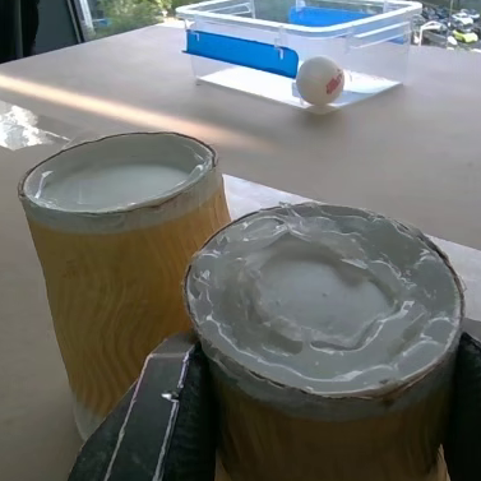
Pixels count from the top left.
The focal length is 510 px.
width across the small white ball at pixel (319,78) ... 3.8 cm
